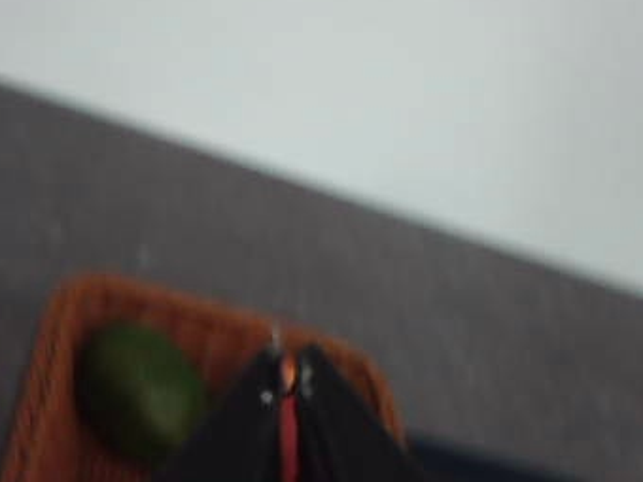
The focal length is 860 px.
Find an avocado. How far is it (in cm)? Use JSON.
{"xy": [140, 390], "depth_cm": 41.7}
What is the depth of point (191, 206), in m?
0.695
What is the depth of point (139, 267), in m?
0.598
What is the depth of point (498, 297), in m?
0.781
